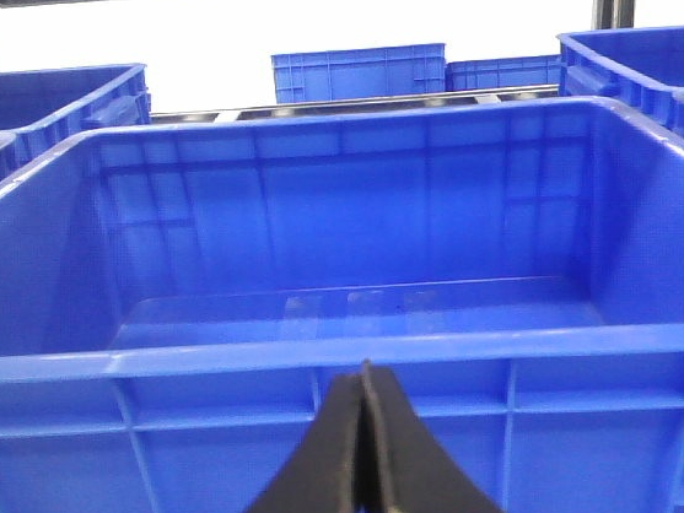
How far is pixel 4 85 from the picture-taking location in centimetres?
79.2

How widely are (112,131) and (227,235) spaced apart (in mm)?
121

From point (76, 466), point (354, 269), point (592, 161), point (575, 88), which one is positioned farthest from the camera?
point (575, 88)

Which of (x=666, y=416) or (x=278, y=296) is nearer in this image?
(x=666, y=416)

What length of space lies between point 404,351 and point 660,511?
0.409ft

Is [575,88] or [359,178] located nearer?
[359,178]

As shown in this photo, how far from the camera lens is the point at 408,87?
1.437 meters

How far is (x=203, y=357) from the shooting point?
0.678 ft

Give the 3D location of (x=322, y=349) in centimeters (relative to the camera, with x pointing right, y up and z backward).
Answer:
(-0.7, -3.2, -20.5)

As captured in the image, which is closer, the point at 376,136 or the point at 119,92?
the point at 376,136

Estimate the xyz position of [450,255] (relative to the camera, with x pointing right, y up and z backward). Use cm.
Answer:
(9.4, 0.1, -52.2)

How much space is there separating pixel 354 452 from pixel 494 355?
0.121 m

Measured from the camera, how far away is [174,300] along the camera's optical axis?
0.546 m

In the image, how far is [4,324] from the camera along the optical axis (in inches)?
14.28

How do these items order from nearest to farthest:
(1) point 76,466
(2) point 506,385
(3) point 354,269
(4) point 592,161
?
(2) point 506,385 < (1) point 76,466 < (4) point 592,161 < (3) point 354,269

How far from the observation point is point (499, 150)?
1.573 ft

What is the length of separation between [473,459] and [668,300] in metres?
0.212

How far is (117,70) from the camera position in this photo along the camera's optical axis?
779mm

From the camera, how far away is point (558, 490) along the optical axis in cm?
23.0

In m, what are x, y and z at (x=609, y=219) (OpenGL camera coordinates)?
(0.200, 0.028, -0.446)

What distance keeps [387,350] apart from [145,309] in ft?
1.257

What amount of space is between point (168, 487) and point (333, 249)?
12.16 inches

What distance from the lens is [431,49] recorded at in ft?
4.640
